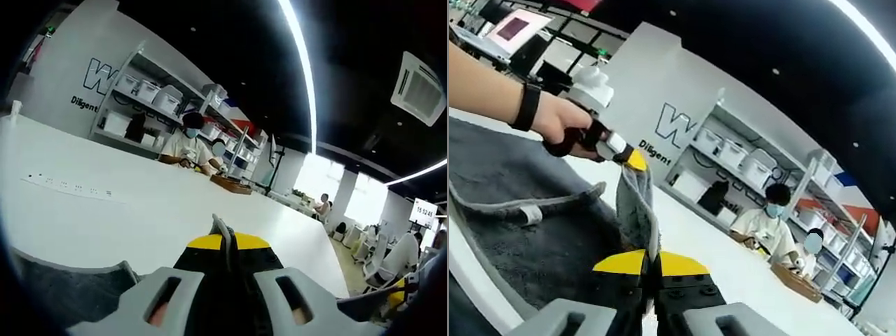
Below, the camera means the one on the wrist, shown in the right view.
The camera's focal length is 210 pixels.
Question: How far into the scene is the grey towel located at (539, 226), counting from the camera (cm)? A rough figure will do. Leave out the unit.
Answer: 21

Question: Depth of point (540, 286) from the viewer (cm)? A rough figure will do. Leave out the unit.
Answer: 13

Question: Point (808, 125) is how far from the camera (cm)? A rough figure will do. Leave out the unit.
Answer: 281

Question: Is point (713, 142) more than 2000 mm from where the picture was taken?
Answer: Yes.

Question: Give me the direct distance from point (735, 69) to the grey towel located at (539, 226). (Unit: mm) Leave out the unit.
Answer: 3272

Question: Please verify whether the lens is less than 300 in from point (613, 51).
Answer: Yes.

